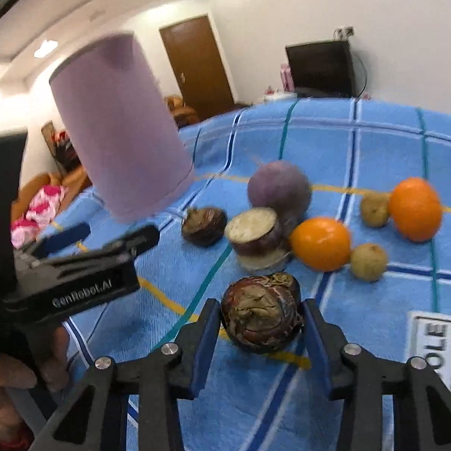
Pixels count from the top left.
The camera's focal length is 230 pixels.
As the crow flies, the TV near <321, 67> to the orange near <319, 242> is 72.6in.
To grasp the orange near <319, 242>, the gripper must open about 1.6in.
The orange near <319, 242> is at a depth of 5.5in.
